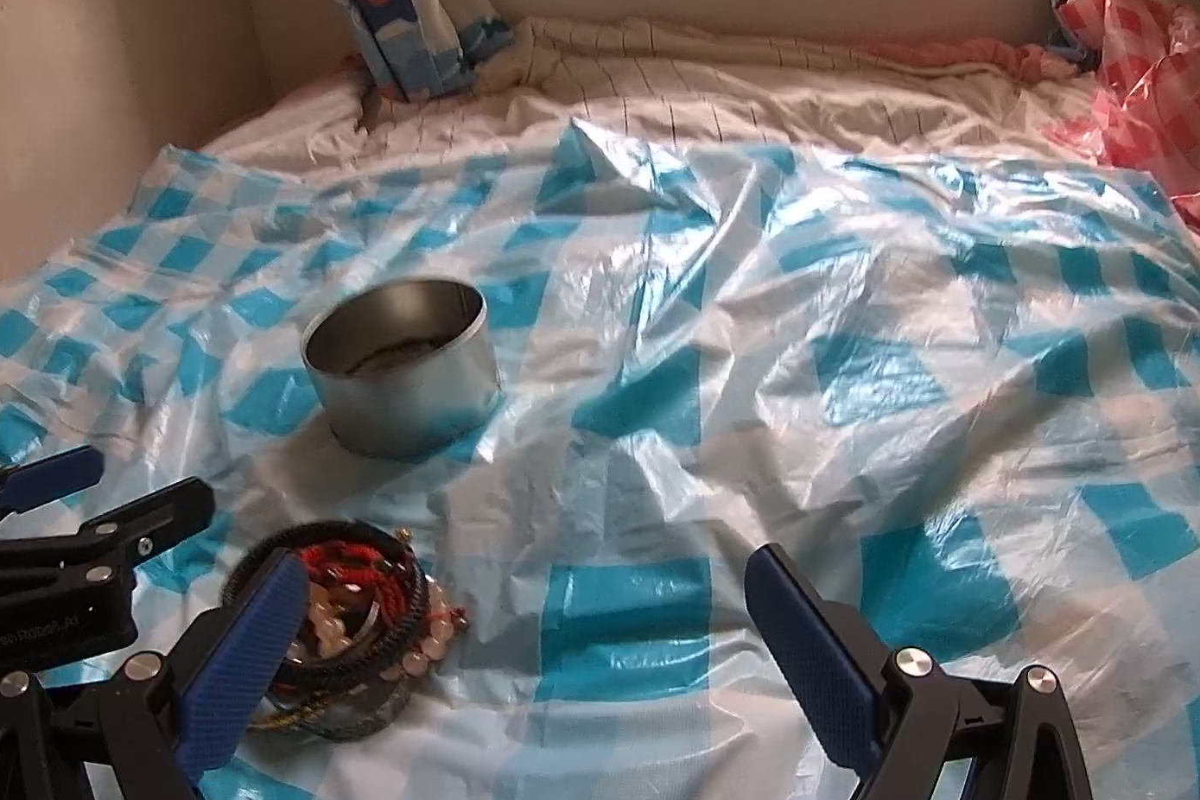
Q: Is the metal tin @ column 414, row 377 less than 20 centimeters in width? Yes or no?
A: Yes
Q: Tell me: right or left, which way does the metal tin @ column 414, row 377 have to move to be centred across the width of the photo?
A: Right
